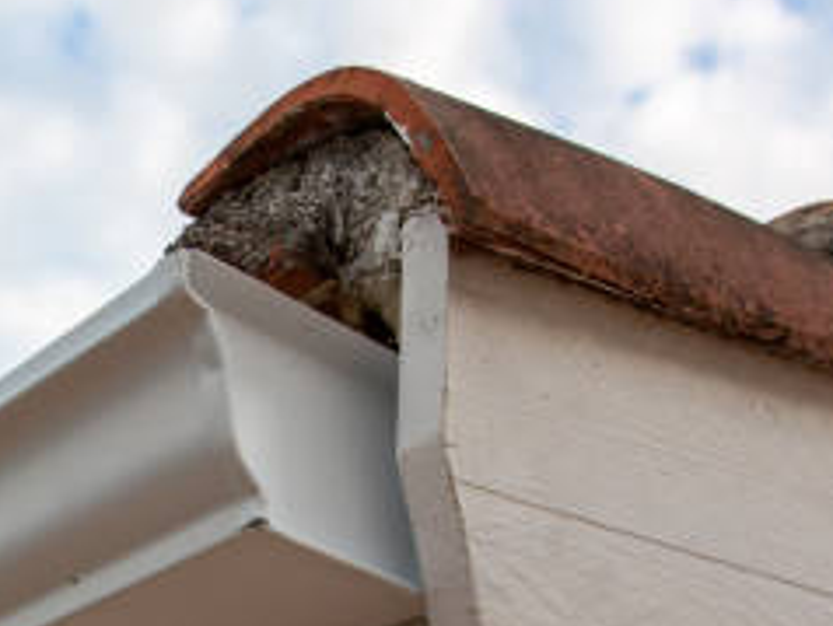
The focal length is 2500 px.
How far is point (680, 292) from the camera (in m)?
1.263
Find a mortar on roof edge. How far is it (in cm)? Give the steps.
Position in the image: (323, 229)
Edge pixels: (173, 243), (435, 201)
Apparent size = √((435 - 173)² + (243 - 201)²) = 265 px
Actual size ≈ 14.0 cm
Distance from the camera = focal length × actual size / apparent size = 2500 × 14.0 / 265 = 132.1 cm
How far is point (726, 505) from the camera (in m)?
1.260
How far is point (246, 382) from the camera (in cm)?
116.2
